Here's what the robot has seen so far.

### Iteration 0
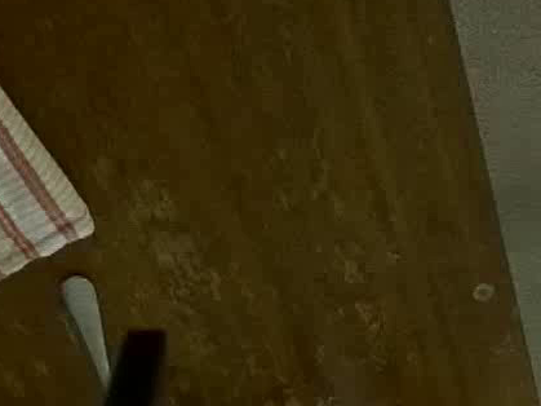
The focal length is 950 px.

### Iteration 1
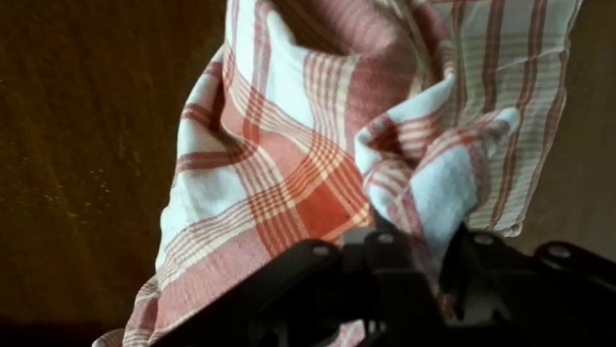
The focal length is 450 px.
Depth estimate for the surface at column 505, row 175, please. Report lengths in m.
0.342 m

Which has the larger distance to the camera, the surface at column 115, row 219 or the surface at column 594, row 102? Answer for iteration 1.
the surface at column 594, row 102

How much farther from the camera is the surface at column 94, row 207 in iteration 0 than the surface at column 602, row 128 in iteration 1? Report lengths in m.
0.234 m

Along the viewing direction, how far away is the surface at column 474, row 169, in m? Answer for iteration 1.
0.134 m

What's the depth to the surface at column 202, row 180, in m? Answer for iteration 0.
0.627 m

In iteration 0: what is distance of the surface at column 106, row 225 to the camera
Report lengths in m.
0.634 m

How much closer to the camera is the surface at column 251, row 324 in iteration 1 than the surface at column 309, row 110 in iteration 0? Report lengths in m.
0.523 m

